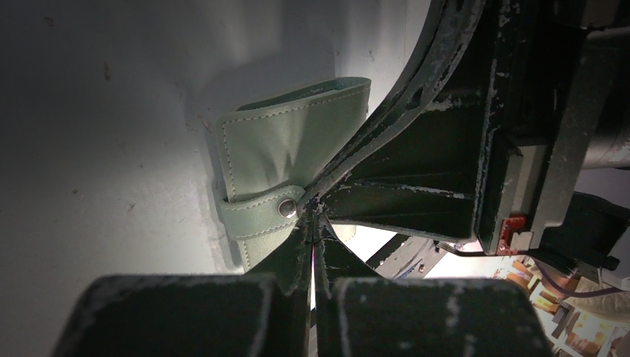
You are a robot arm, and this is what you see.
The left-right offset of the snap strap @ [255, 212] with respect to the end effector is 27 mm left.
